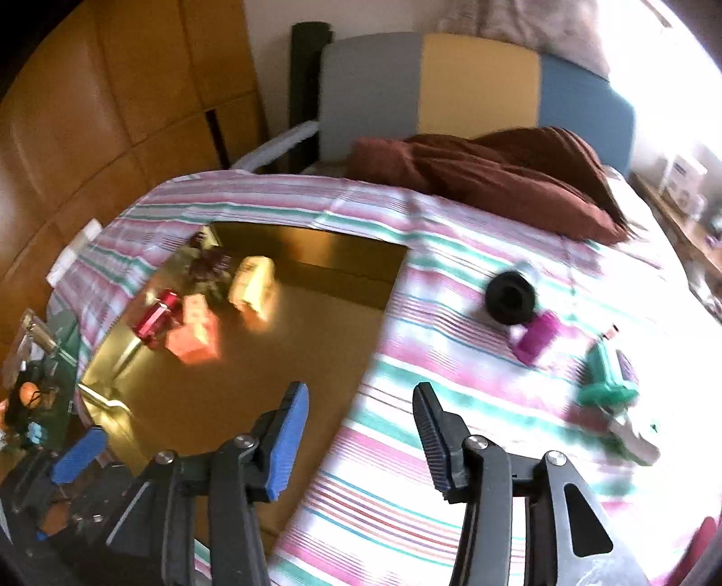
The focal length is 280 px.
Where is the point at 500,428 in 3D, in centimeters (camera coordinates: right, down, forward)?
(11.4, 9.2, 19.0)

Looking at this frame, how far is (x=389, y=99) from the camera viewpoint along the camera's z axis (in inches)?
27.94

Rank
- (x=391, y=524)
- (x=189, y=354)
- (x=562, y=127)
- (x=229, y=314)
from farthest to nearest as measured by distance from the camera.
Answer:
(x=562, y=127) > (x=229, y=314) > (x=189, y=354) > (x=391, y=524)

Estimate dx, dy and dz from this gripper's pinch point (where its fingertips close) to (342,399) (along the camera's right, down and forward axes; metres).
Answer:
(-0.015, 0.031, 0.085)

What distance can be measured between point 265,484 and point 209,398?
0.651 feet

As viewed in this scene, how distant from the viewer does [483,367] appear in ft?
0.737

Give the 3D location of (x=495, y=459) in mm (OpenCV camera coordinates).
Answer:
(39, 41, 65)

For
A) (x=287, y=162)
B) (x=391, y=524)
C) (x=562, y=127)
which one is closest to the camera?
(x=391, y=524)

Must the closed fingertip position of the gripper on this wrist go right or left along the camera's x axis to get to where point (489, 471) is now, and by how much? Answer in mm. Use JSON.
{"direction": "right", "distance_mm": 33}

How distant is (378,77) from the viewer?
666 mm

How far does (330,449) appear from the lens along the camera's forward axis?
189mm

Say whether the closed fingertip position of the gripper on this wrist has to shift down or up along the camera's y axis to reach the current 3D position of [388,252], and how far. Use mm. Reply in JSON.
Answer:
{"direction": "up", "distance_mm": 94}

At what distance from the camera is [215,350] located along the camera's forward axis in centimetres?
25.1

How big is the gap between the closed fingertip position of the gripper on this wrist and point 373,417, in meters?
0.085

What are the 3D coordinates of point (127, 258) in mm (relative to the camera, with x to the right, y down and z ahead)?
(-463, -112, 403)

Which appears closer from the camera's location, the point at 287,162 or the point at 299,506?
the point at 299,506

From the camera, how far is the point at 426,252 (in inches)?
12.29

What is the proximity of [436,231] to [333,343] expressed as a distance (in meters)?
0.200

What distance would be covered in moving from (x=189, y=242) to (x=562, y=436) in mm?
427

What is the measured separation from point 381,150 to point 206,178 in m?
0.482

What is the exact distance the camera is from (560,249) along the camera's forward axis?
316 millimetres

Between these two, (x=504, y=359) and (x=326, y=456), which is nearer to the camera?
(x=326, y=456)

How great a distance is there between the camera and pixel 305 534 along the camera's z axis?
5.83 inches

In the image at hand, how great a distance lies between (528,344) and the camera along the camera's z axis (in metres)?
0.225

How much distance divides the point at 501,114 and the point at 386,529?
0.977m

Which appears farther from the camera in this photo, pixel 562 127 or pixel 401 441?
pixel 562 127

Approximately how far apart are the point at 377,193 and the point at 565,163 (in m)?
0.370
